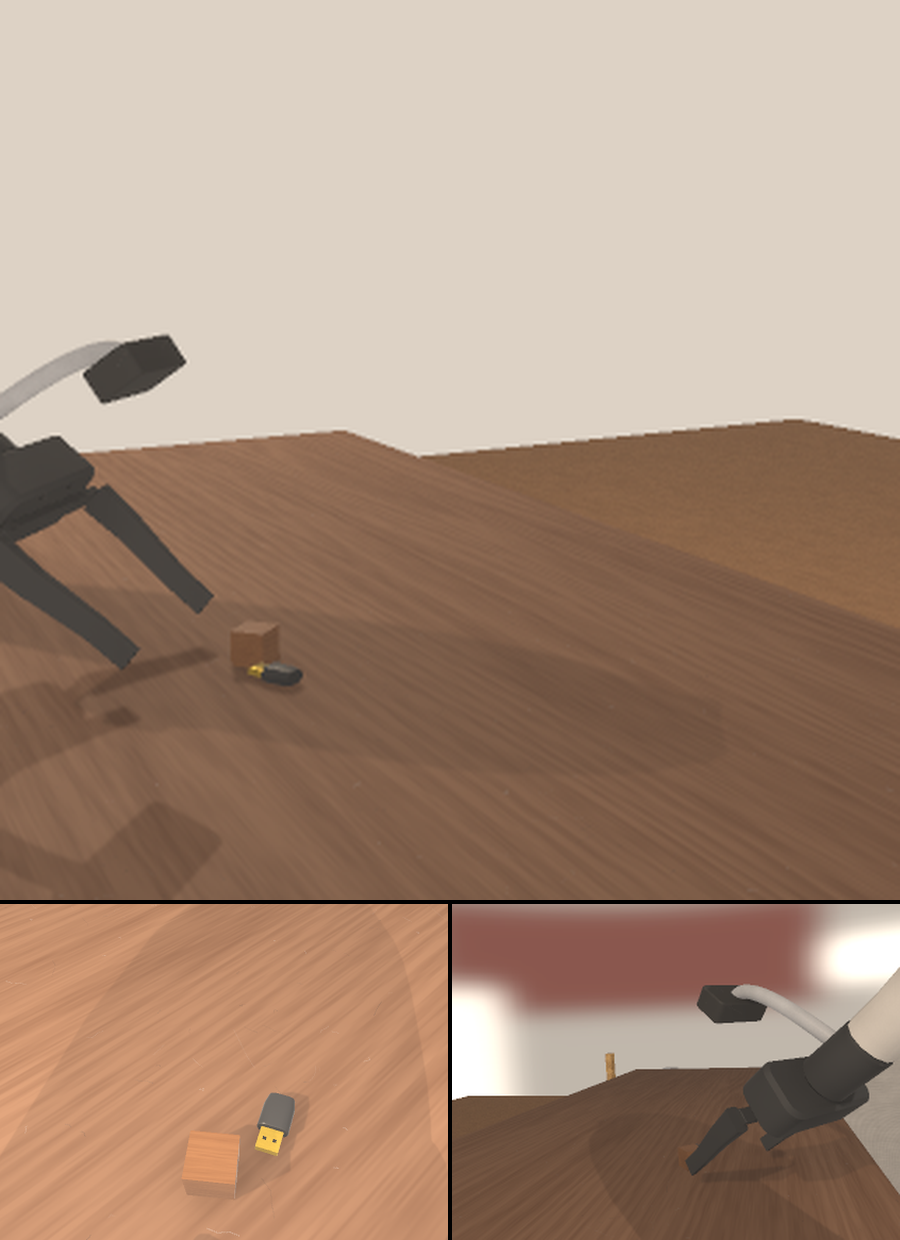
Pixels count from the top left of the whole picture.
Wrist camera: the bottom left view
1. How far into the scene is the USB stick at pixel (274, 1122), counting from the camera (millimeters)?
Approximately 189 millimetres
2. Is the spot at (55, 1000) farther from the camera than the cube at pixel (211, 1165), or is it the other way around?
The spot at (55, 1000)
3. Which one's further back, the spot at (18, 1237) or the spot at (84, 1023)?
The spot at (84, 1023)
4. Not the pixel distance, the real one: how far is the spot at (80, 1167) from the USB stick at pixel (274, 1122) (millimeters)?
Approximately 101 millimetres
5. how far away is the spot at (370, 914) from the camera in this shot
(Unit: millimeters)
Approximately 312 millimetres
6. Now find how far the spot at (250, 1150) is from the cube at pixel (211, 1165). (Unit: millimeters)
Approximately 34 millimetres
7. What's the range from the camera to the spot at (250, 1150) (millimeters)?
Approximately 192 millimetres
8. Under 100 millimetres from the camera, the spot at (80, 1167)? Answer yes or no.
No
